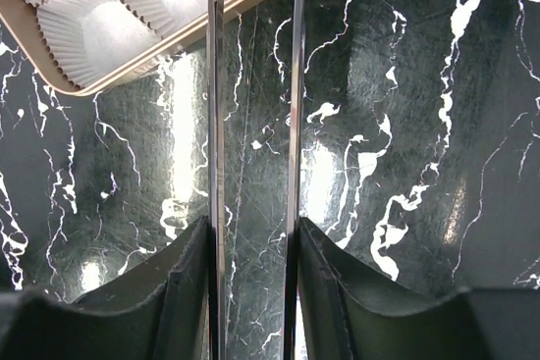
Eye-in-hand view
Is the paper cup at (92, 34) on the gripper's right or left side? Use a full sentence. With respect to the fingers, the paper cup at (92, 34) is located on the left.
Give the along-axis distance from the fingertip plane to the paper cup at (92, 34). (in millimeters) Use a full sentence. The fingertips would draw even with the paper cup at (92, 34) after a forward move of 162 mm.
